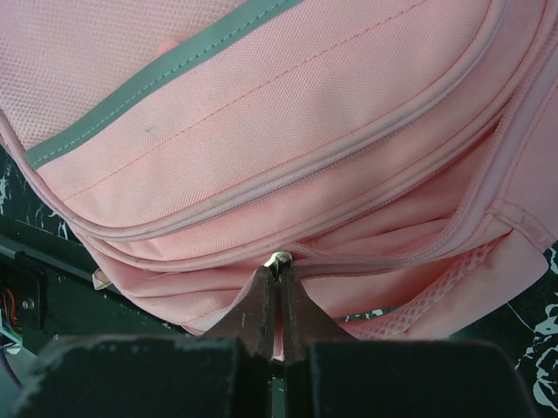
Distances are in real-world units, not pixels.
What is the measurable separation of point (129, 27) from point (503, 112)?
15.4 cm

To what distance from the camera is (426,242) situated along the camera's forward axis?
0.498ft

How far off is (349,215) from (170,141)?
8.3cm

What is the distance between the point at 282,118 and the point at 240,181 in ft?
0.103

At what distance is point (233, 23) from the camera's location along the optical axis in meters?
0.121

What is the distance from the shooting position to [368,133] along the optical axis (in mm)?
129

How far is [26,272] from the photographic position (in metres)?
0.408

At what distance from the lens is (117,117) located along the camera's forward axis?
145 millimetres

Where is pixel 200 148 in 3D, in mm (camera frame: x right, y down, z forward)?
(-33, -26, 138)

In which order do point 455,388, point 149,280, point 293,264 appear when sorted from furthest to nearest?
point 149,280
point 293,264
point 455,388

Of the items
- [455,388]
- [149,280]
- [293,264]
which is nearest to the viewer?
[455,388]

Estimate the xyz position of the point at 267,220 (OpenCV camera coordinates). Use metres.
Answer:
(-0.007, 0.004, 0.152)

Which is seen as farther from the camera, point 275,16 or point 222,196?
point 222,196

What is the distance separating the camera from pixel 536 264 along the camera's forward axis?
0.481ft

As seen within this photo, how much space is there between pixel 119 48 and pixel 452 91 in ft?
0.435

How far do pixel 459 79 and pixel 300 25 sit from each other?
0.060 meters

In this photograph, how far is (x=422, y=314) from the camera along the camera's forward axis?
163 millimetres

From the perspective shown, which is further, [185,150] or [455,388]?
[185,150]

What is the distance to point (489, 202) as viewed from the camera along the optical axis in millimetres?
138

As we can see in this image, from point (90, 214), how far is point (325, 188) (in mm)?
117

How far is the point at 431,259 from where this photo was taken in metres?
0.150

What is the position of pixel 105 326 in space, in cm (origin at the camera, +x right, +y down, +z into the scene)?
(-18.8, 12.0, 35.9)
